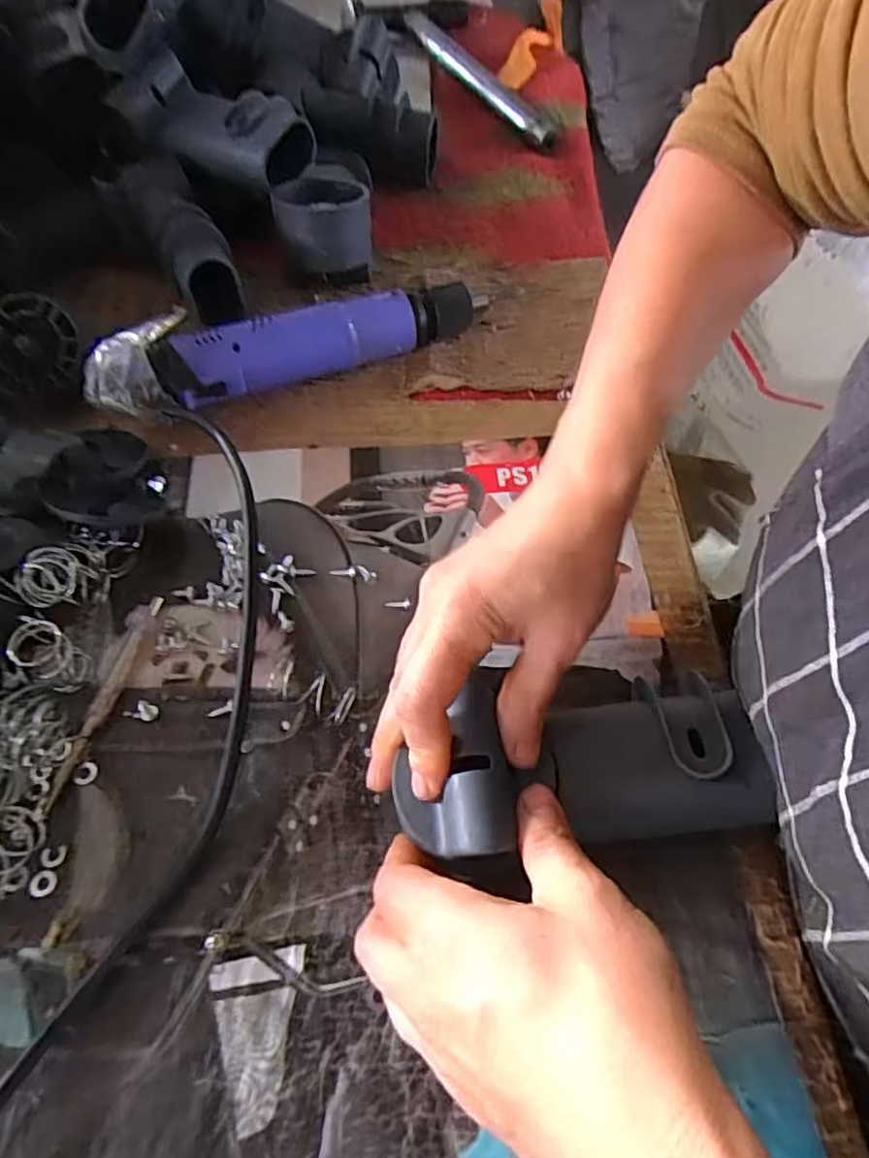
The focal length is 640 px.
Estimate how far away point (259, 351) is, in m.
0.382
